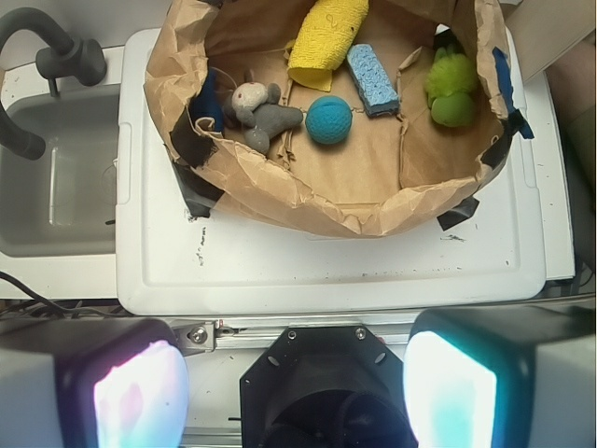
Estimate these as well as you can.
If I'm looking through this camera, how far away is the point at (431, 22)? -> 28.2 cm.
Point to a sink, then give the depth in centimeters. -> (57, 178), 39.5 cm
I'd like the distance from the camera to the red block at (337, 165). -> Can't see any red block.
At which pixel can you see a paper bag, and how far away, in centimeters? -> (279, 186), 16.7 cm
So how far is the point at (566, 49) from the point at (283, 302)? -> 34.2 cm.
